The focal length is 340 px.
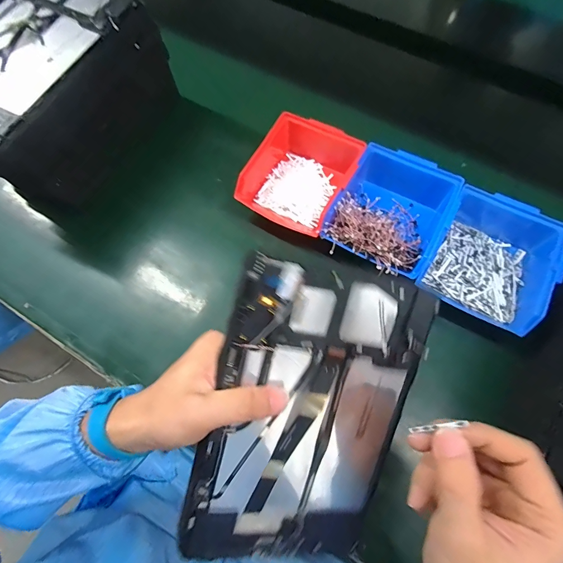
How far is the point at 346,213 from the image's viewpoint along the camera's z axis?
15.73 inches

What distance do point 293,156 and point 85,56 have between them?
265 millimetres

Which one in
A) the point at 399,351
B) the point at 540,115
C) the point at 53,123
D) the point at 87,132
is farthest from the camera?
the point at 540,115

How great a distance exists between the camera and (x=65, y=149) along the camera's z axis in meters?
0.378

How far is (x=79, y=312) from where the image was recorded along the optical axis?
1.373 ft

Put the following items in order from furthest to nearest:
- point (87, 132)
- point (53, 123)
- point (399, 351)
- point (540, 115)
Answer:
point (540, 115) → point (87, 132) → point (53, 123) → point (399, 351)

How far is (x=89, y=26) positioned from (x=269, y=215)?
11.08 inches

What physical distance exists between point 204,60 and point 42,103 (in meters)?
0.357

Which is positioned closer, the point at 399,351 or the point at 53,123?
the point at 399,351

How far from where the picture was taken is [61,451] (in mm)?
258

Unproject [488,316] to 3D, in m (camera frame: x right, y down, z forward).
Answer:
(0.230, 0.039, 0.379)

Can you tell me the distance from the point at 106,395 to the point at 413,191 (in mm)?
409

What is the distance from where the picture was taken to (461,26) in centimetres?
93.3

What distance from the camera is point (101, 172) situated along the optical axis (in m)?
0.443

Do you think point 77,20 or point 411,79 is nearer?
point 77,20

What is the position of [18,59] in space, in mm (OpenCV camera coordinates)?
(-273, -230, 355)

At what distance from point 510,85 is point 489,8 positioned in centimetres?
33.6

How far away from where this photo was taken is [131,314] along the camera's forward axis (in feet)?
1.365

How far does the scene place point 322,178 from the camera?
474 millimetres

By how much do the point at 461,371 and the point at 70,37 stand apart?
22.62 inches

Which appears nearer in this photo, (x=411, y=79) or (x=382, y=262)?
(x=382, y=262)

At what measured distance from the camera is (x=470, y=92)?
91.6 cm

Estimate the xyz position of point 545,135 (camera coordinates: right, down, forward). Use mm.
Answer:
(681, -377, 883)
